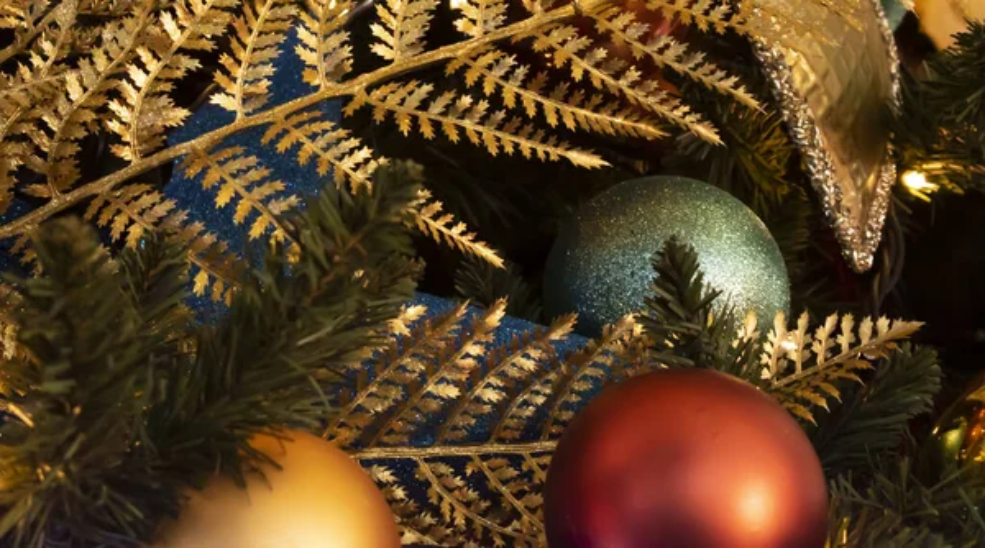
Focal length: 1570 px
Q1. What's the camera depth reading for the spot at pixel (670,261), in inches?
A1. 16.6 in

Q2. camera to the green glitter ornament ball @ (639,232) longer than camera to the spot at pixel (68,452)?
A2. yes

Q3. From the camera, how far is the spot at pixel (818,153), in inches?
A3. 21.3 in

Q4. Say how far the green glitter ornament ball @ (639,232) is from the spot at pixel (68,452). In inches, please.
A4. 9.9 in

